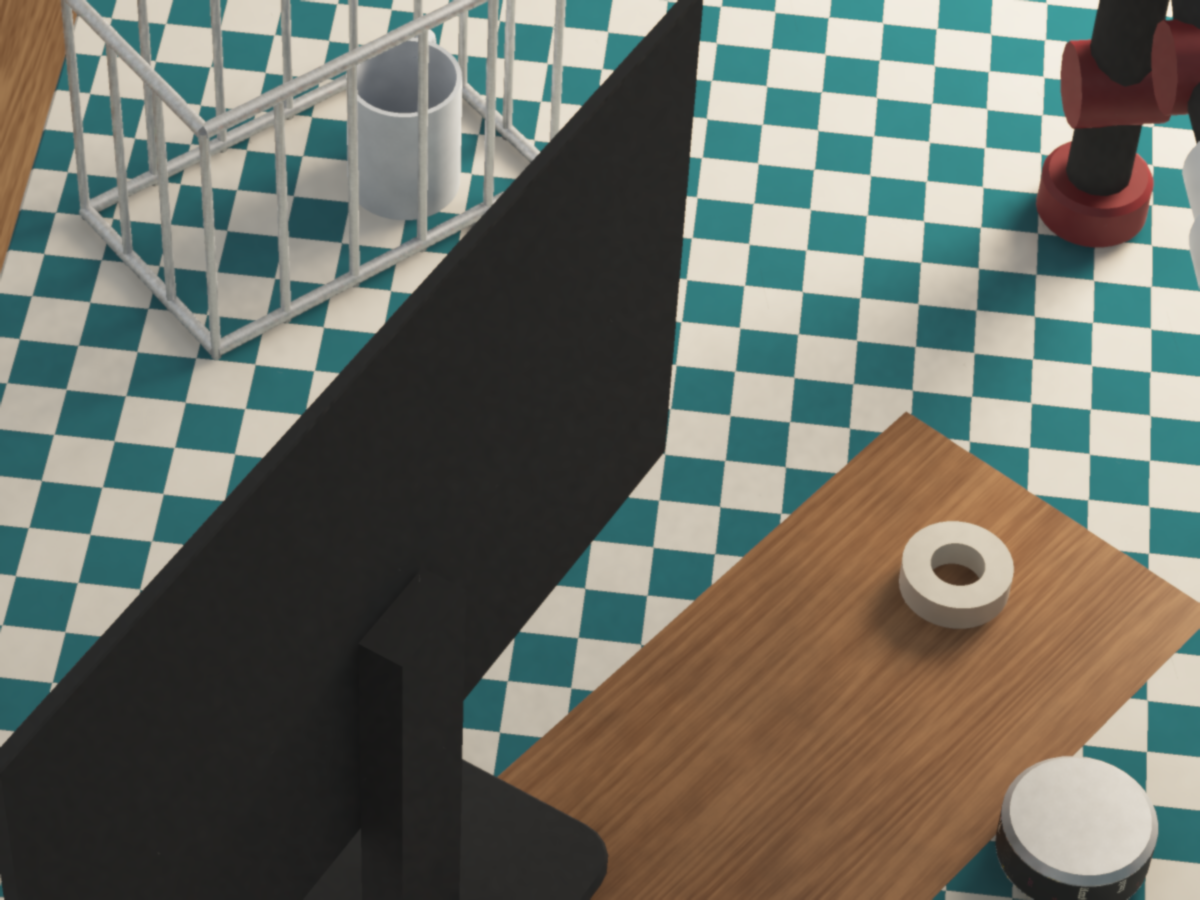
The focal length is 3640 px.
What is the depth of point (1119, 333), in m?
2.25
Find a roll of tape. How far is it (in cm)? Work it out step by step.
Location: (948, 597)
Edges: (901, 565), (1010, 584)
Span in pixels = √((1010 - 901)² + (584 - 565)²) = 111 px
Actual span ≈ 6.4 cm
Distance = focal length · actual span / span in pixels = 3640 · 6.4 / 111 = 209.9 cm
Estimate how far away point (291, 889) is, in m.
1.79
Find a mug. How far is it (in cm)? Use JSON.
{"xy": [399, 130], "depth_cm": 223.0}
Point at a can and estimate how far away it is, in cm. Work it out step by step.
Location: (1076, 831)
Edges: (997, 828), (1157, 828)
Span in pixels = 1157 - 997 = 160 px
Actual span ≈ 8.6 cm
Distance = focal length · actual span / span in pixels = 3640 · 8.6 / 160 = 195.7 cm
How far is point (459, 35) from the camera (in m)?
2.32
